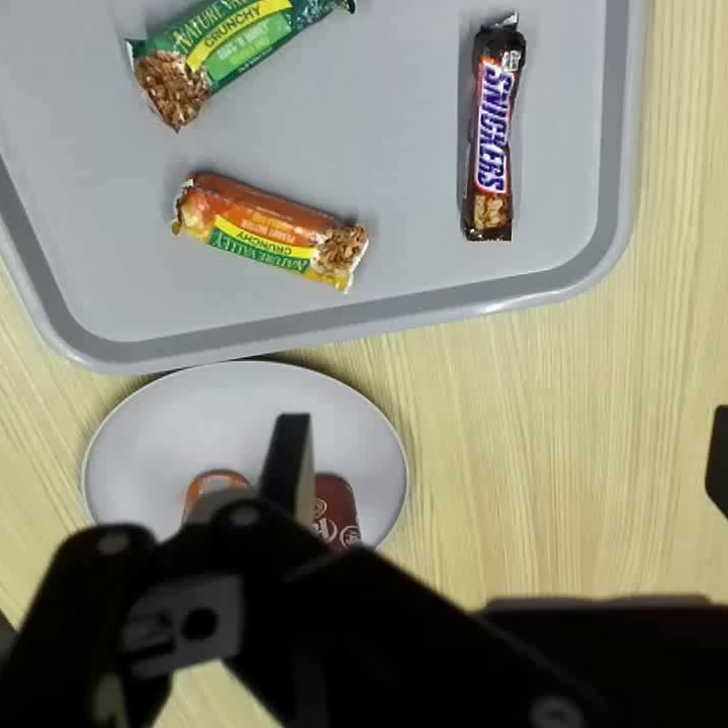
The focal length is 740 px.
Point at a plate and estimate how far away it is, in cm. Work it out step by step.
Location: (188, 428)
Edges: (88, 447), (404, 455)
Span in the image = sqrt((404 - 88)^2 + (455 - 447)^2) = 316 px
Actual span: about 24.8 cm
Depth = focal length * actual span / span in the image = 740 * 24.8 / 316 = 58.1 cm
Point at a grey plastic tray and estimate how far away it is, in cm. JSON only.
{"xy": [332, 129], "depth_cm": 46.4}
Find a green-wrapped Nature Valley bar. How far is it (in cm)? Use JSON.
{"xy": [201, 52], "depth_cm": 40.8}
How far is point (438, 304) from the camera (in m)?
0.534
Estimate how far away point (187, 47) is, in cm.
40.6
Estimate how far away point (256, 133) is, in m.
0.461
